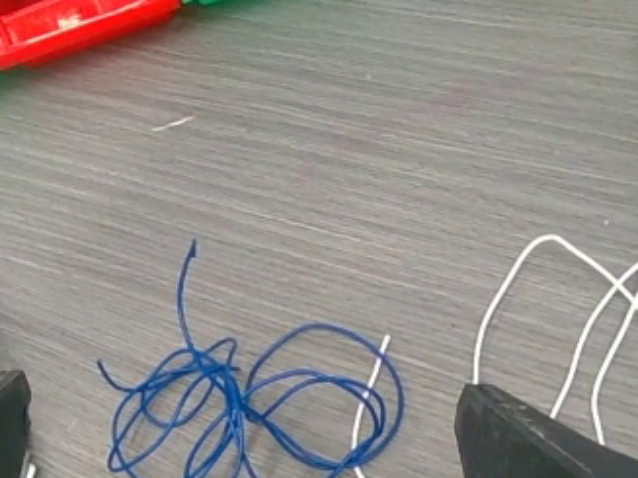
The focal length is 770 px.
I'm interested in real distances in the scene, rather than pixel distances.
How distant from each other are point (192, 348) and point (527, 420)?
0.243m

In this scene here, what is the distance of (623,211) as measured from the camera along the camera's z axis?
355 mm

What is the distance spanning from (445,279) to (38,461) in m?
0.200

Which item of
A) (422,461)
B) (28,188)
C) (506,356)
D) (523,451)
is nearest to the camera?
(523,451)

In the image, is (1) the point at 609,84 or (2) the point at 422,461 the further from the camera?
(1) the point at 609,84

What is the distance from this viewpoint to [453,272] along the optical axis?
1.150 ft

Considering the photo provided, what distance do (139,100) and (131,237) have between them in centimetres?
10.3

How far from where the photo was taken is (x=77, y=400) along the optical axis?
13.42 inches

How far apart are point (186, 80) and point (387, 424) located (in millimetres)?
248

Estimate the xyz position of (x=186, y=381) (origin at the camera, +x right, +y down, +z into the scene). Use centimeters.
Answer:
(-6.0, 6.5, 33.8)

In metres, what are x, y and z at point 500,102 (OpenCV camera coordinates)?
(0.092, -0.069, 0.406)

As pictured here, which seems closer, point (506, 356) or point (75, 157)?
point (506, 356)

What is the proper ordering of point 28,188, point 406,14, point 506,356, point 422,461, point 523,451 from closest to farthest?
point 523,451 < point 422,461 < point 506,356 < point 28,188 < point 406,14

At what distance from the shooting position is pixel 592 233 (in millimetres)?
351

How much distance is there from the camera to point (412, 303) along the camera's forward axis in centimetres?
34.4

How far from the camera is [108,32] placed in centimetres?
46.7

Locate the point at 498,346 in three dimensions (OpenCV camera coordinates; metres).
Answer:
(0.075, 0.046, 0.325)

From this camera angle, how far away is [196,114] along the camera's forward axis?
441 mm

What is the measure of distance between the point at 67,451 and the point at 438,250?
19.1 centimetres

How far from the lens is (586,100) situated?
15.64 inches

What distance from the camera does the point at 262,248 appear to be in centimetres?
37.6

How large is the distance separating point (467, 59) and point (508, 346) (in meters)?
0.175

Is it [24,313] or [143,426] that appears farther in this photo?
[24,313]
